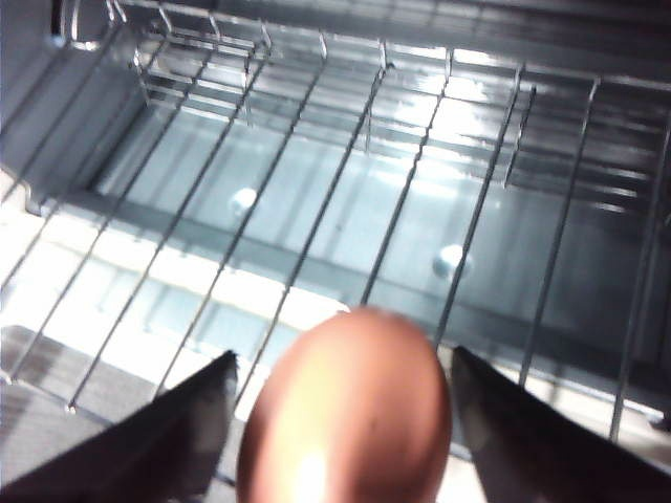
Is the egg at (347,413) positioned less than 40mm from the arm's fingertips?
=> Yes
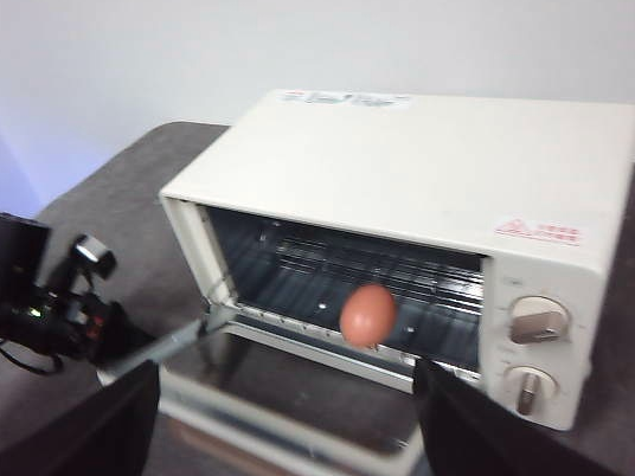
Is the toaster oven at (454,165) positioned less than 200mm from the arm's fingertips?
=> No
